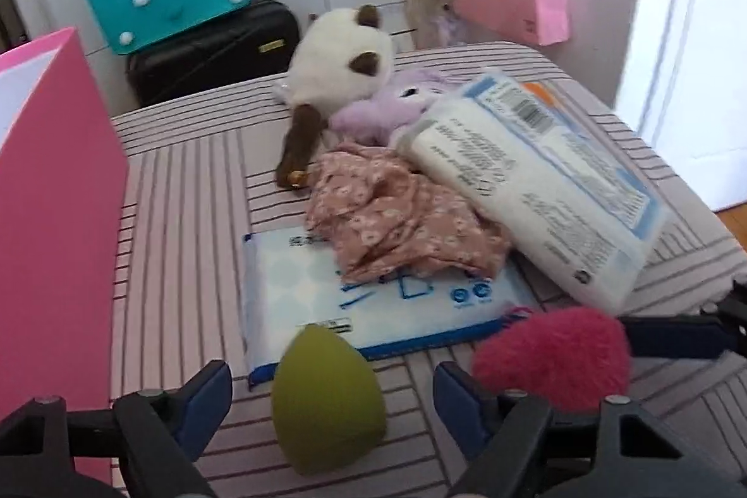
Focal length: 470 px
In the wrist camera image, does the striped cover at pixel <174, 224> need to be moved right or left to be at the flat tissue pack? Right
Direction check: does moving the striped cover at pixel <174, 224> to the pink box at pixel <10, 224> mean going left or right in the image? Left
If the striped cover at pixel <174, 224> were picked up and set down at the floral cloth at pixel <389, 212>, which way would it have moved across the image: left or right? Right
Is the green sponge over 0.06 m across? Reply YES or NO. NO
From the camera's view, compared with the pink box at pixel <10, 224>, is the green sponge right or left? Right
